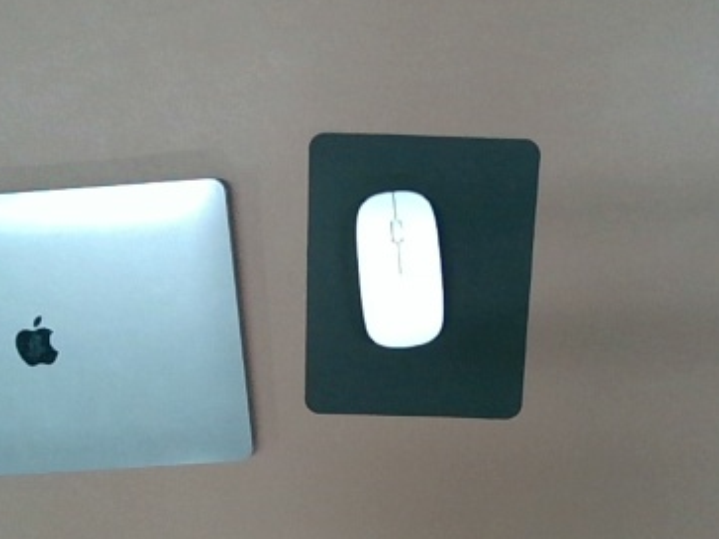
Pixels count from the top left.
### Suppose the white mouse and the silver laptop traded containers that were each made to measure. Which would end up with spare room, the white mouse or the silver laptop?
the white mouse

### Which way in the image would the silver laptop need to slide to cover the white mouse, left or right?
right

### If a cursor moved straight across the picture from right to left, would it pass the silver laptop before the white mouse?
no

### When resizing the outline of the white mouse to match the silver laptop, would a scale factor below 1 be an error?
yes

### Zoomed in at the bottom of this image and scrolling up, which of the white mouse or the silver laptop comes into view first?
the silver laptop

